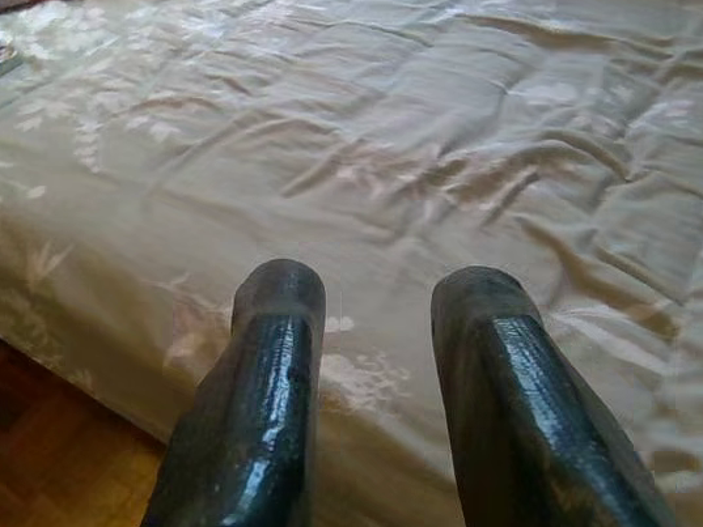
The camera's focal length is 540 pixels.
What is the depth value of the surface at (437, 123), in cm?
59.2 cm.

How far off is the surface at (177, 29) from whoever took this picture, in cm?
78.0 cm.

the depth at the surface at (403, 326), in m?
0.431 m.

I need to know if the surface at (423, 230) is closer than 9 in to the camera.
No.

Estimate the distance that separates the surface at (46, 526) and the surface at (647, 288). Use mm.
825 mm.

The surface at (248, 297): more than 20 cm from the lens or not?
No.

